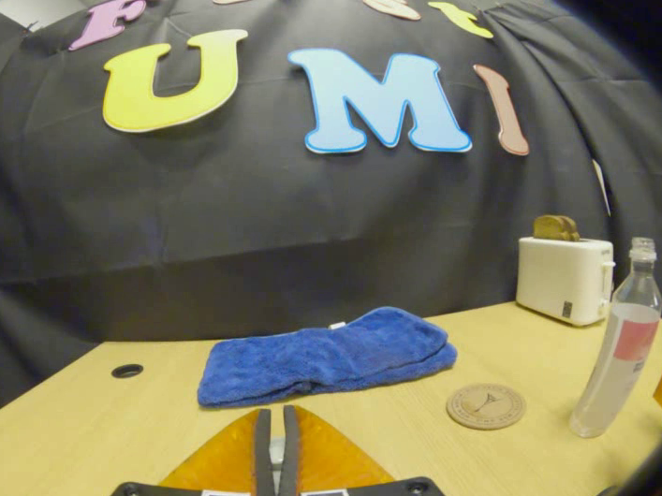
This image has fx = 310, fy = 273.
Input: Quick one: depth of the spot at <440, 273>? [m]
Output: 0.632 meters.
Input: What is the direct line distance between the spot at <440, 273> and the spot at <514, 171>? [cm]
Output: 38.2 centimeters.
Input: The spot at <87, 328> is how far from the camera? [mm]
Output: 475 millimeters.
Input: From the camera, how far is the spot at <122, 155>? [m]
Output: 0.467 meters.
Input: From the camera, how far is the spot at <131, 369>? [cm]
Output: 38.3 centimeters.
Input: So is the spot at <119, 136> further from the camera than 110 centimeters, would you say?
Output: No.
